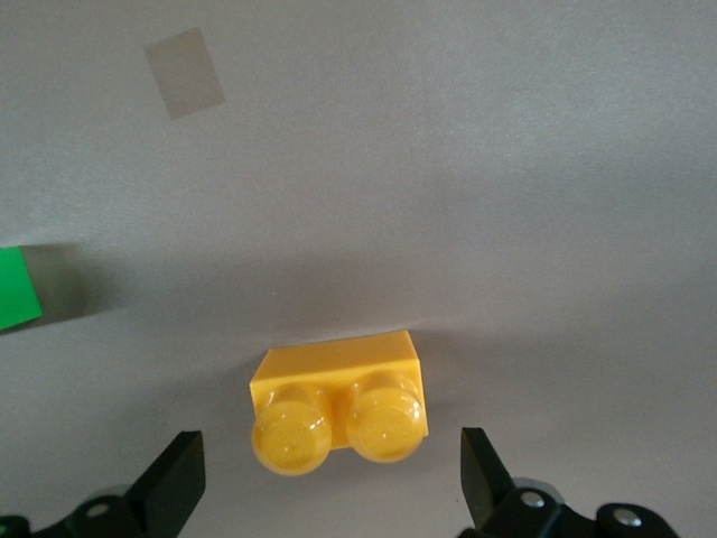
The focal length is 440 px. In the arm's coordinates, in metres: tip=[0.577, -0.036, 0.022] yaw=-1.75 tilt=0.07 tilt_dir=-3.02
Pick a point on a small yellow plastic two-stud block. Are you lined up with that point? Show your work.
Small yellow plastic two-stud block: pixel (325, 397)
Going straight down, the gripper lands at: (334, 438)
Gap right in the image: about -0.002 m
Gap up in the image: about 0.019 m
Image right, in the arm's axes = (cos(yaw), sin(yaw)) = (cos(-1.75), sin(-1.75)) = (-0.178, -0.984)
Image up, in the arm's axes = (-sin(yaw), cos(yaw)) = (0.984, -0.178)
Move = gap right * image right + gap up * image up = -0.002 * (-0.178, -0.984) + 0.019 * (0.984, -0.178) = (0.019, -0.001) m
New position = tip + move = (0.577, -0.036) + (0.019, -0.001) = (0.596, -0.037) m
Distance to move = sqrt(0.019^2 + (-0.001)^2) = 0.019 m
Lined up (within 0.02 m)? 0.019 < 0.02, so yes
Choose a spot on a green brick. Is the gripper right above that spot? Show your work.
Green brick: pixel (20, 307)
Going straight down, the gripper lands at: (334, 438)
Gap right in the image: about -0.128 m
Gap up in the image: about 0.048 m
Image right, in the arm's axes = (cos(yaw), sin(yaw)) = (cos(-1.75), sin(-1.75)) = (-0.178, -0.984)
Image up, in the arm's axes = (-sin(yaw), cos(yaw)) = (0.984, -0.178)
Move = gap right * image right + gap up * image up = -0.128 * (-0.178, -0.984) + 0.048 * (0.984, -0.178) = (0.070, 0.117) m
New position = tip + move = (0.577, -0.036) + (0.070, 0.117) = (0.647, 0.081) m
Distance to move = sqrt(0.070^2 + 0.117^2) = 0.136 m
Lined up (within 0.02 m)? 0.136 >= 0.02, so no
